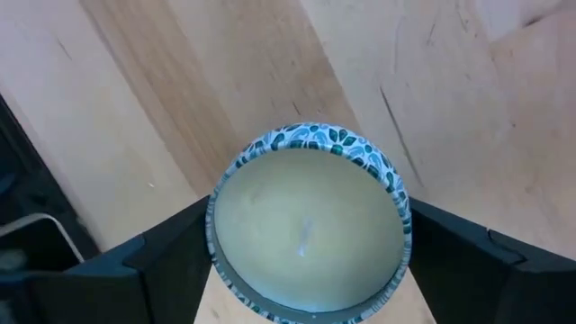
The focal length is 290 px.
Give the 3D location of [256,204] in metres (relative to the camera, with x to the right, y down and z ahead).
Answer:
(-0.009, 0.013, 0.090)

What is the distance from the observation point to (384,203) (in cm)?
8.5

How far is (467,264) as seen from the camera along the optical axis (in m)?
0.072

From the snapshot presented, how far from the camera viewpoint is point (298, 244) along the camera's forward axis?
0.307ft

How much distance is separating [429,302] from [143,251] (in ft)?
0.266

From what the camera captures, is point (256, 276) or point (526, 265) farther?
point (256, 276)

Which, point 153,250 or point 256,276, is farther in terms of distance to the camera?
point 256,276

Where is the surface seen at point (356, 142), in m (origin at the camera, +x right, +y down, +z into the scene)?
(0.019, -0.005, 0.081)

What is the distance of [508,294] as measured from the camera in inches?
2.40

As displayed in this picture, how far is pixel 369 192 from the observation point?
0.085m

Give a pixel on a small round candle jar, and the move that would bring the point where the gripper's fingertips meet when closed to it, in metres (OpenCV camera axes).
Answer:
[309, 229], offset (-0.004, 0.003, -0.018)

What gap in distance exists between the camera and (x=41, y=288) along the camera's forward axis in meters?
0.035

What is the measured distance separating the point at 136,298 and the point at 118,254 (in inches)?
0.56

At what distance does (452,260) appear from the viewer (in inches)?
3.04

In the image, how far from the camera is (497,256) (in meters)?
0.064

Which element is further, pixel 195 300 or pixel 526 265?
pixel 195 300

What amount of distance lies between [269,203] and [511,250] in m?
0.061

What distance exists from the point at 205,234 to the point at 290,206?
27 millimetres
